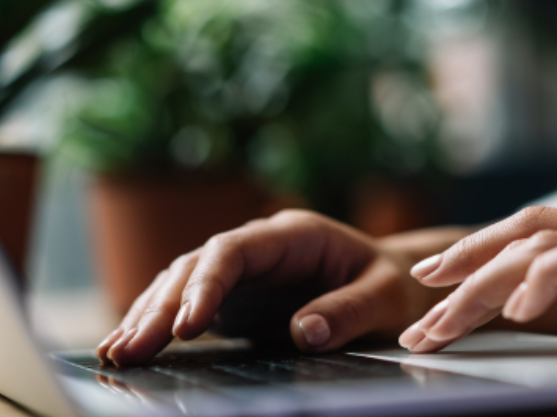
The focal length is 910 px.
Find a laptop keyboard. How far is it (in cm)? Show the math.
Location: (247, 370)
Edges: (71, 364), (416, 380)
Apparent span = √((416 − 71)² + (380 − 364)²) = 345 px
True span ≈ 11.2 cm
Depth = focal length × true span / apparent span = 910 × 11.2 / 345 = 29.5 cm
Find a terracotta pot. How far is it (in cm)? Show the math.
Location: (162, 223)
Edges: (98, 251), (256, 184)
Apparent span = √((256 − 98)² + (251 − 184)²) = 172 px
True span ≈ 13.7 cm
Depth = focal length × true span / apparent span = 910 × 13.7 / 172 = 72.5 cm
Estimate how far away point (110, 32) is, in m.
0.632
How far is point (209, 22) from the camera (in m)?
0.825
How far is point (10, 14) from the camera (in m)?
0.567
